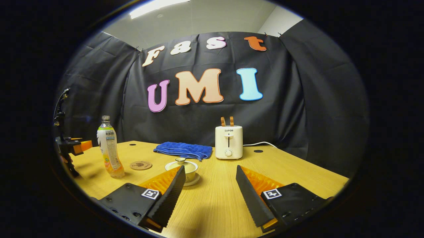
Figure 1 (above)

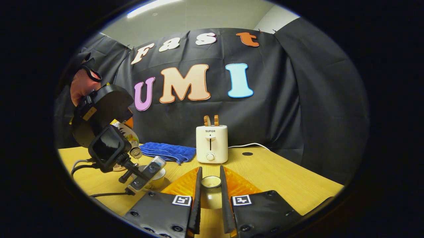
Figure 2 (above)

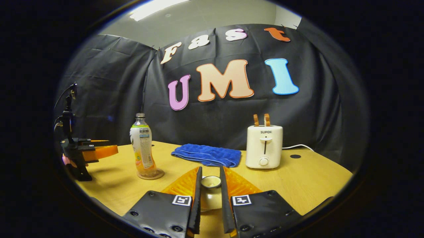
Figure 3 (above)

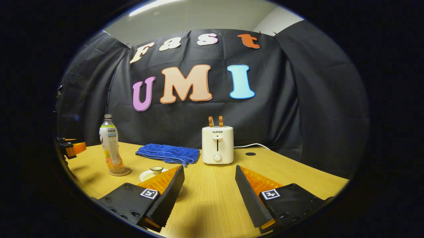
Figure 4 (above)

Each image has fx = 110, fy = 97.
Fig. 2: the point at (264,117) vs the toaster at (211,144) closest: The toaster at (211,144).
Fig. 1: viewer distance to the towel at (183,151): 53.6cm.
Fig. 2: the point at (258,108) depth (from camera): 64.7cm.
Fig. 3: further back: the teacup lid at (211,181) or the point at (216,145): The point at (216,145).
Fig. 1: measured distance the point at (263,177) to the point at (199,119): 76.1cm.
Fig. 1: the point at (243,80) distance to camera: 75.0cm.
